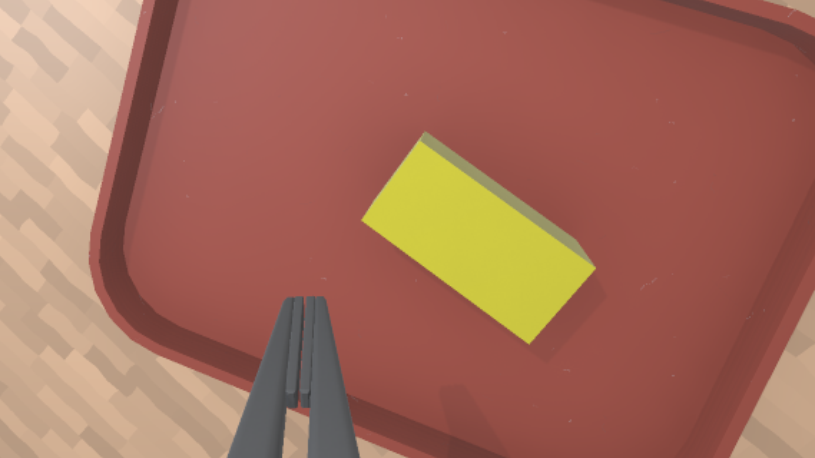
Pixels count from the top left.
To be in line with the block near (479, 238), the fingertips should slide 5.7 cm to the right.
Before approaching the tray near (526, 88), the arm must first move 8.2 cm to the right and 1.2 cm up.
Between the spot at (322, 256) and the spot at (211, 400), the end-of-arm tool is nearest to the spot at (322, 256).
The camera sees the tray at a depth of 21.6 cm.
